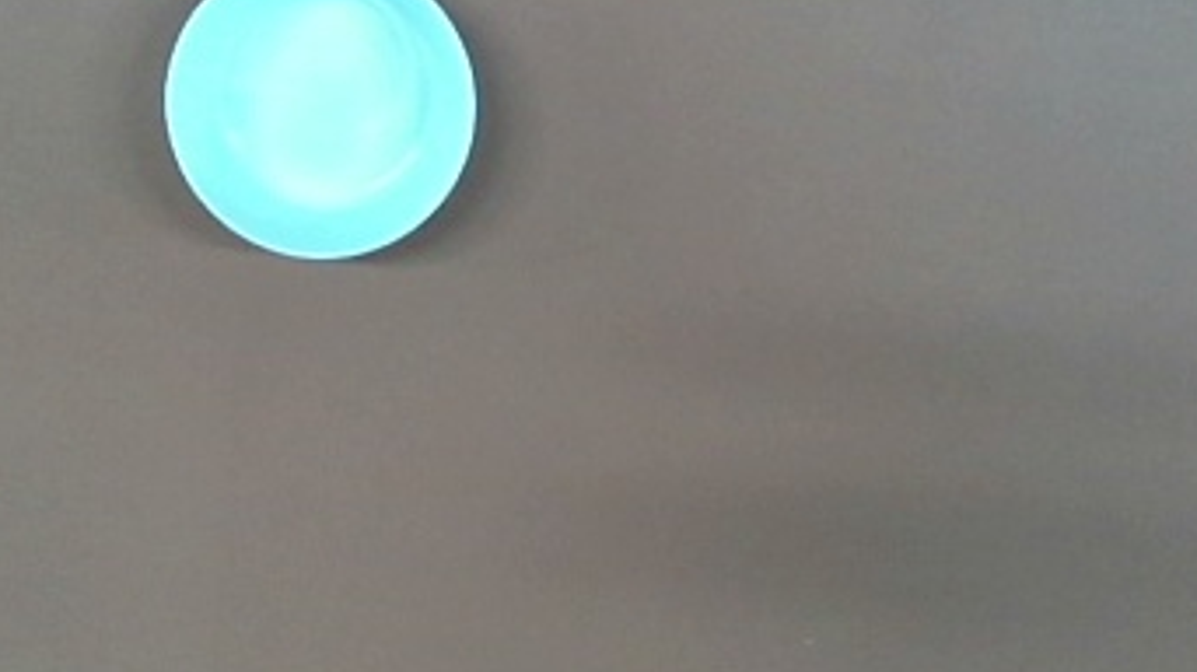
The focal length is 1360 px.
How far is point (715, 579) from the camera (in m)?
0.62
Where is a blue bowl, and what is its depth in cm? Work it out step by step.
Pixel: (323, 78)
Endpoints: (166, 105), (474, 105)
Span in the image = 474 - 166 = 308 px
True span ≈ 12.3 cm
Distance = focal length × true span / span in the image = 1360 × 12.3 / 308 = 54.3 cm
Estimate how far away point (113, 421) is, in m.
0.60
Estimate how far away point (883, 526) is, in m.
0.62
